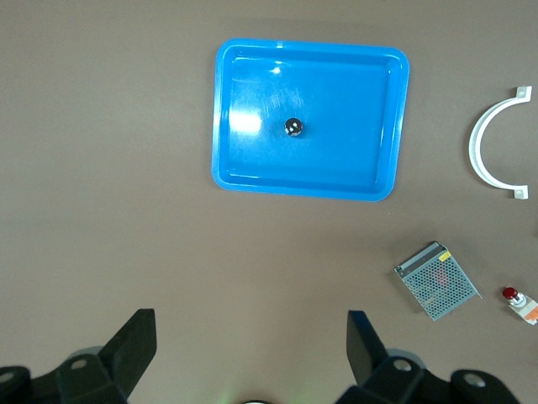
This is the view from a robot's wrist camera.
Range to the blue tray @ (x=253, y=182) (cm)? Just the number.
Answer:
62
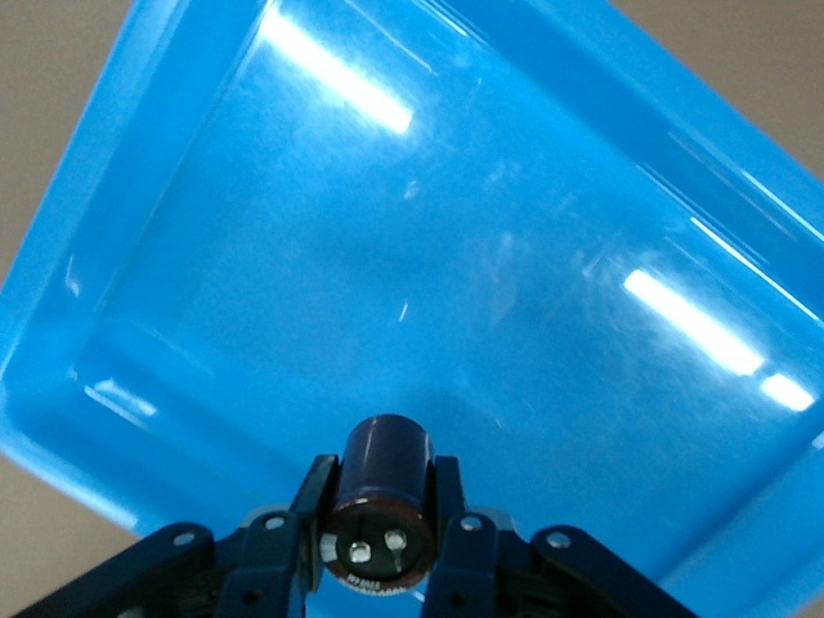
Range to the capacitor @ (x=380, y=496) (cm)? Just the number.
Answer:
12
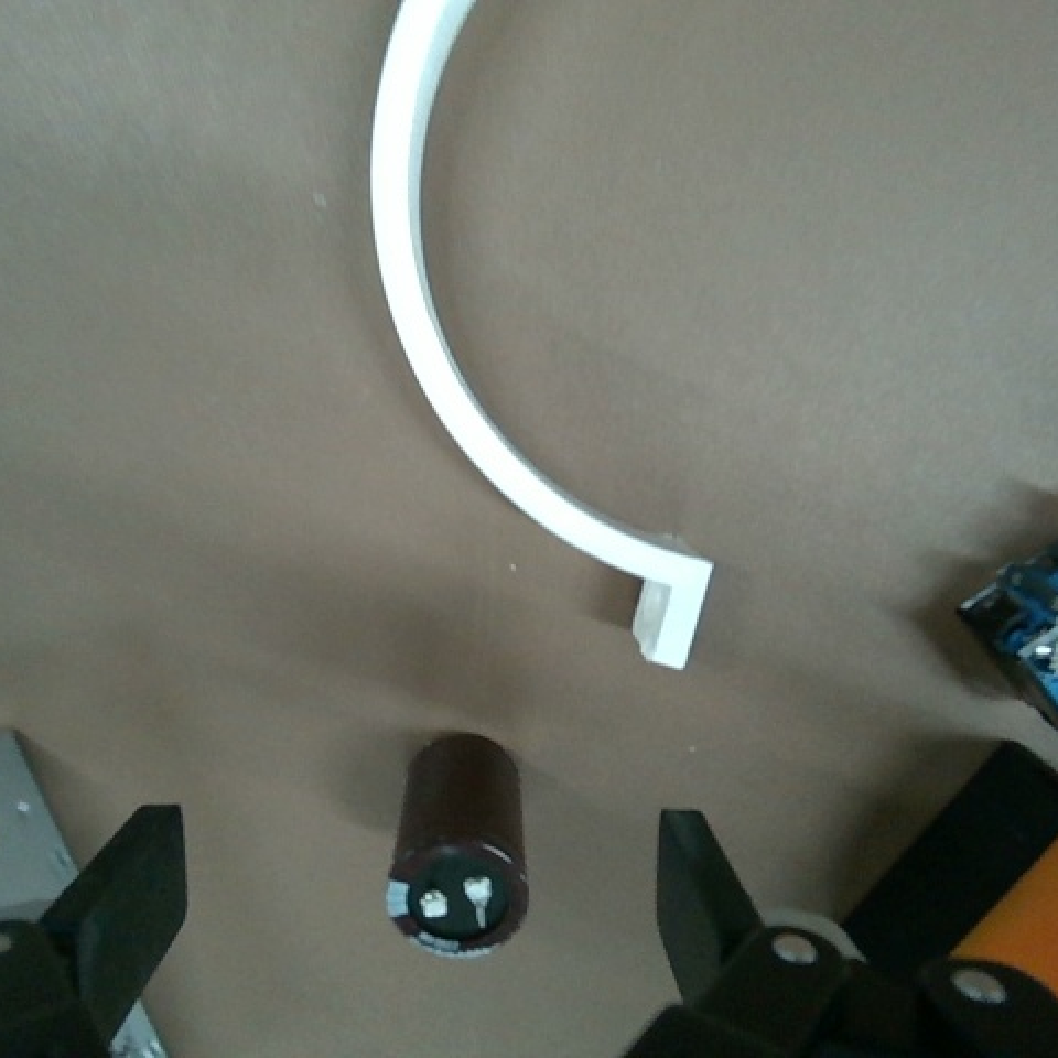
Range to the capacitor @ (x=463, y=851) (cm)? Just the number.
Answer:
18
